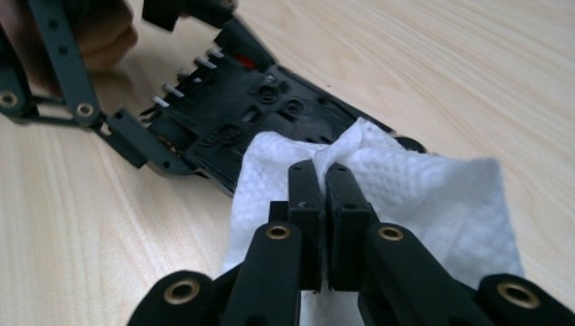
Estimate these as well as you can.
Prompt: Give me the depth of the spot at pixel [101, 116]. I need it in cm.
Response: 11.7

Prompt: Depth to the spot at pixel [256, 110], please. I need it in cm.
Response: 13.6

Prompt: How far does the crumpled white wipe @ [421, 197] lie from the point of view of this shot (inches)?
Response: 3.8

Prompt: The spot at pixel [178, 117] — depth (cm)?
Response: 12.9

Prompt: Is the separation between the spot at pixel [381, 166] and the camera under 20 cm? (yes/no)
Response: Yes

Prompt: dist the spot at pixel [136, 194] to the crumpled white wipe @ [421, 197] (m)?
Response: 0.138

